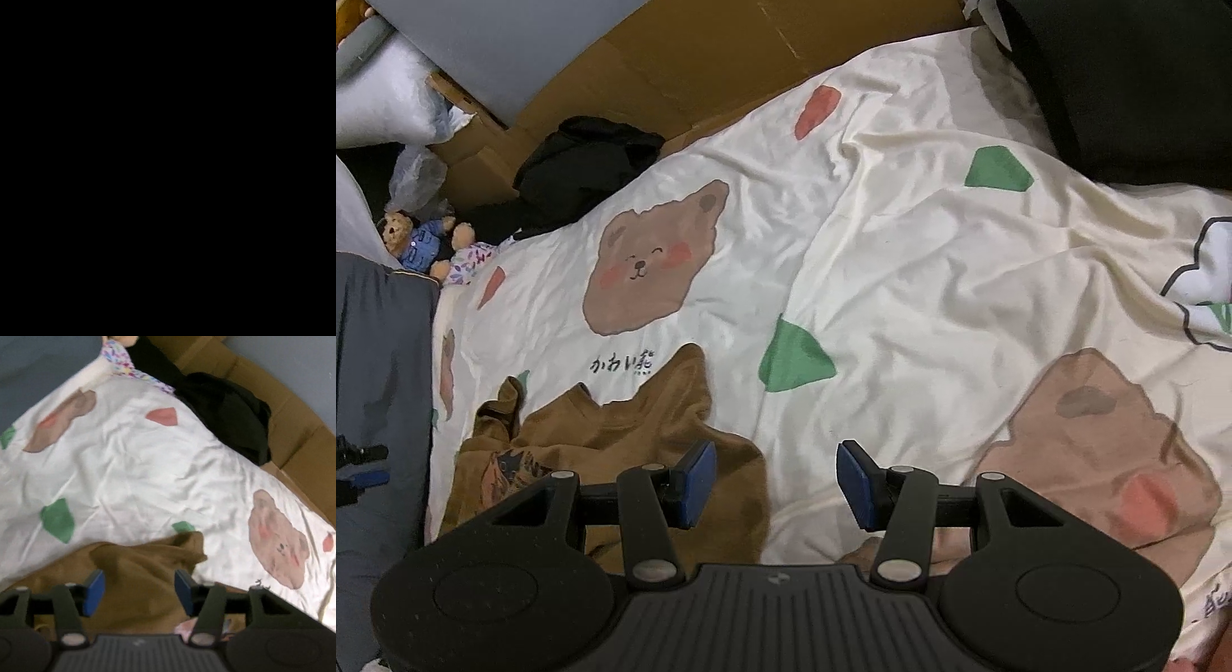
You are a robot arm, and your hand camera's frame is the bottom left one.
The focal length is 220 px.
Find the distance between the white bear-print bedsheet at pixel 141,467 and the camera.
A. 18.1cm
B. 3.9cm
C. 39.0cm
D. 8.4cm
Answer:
C
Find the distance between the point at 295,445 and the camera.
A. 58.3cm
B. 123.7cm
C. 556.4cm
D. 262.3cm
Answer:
A
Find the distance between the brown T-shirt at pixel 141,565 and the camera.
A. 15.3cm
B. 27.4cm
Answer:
B
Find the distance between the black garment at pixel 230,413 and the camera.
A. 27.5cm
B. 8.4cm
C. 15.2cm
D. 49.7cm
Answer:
D
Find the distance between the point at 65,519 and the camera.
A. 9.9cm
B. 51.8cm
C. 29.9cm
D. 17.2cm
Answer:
C
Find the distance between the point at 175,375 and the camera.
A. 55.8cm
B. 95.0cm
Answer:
A
